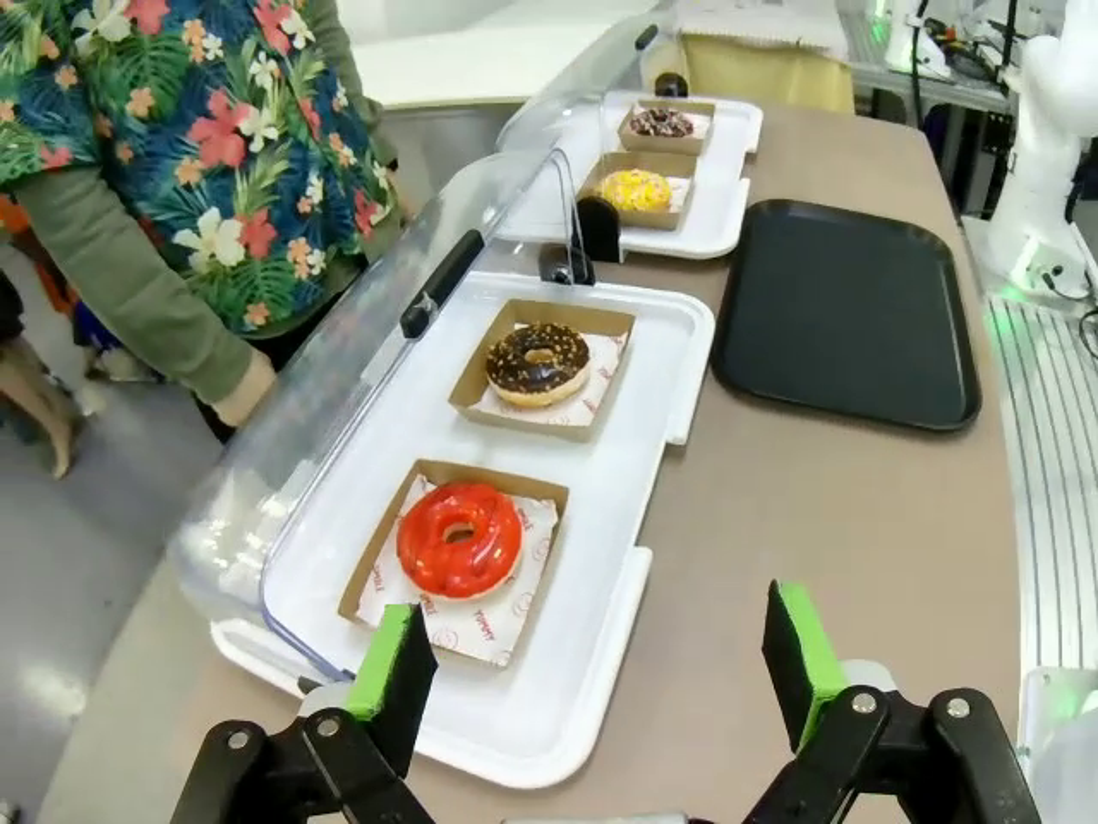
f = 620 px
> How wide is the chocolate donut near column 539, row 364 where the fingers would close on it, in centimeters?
9 centimeters
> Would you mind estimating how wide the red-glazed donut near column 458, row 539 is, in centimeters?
9 centimeters
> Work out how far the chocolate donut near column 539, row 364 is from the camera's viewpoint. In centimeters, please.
53 centimeters
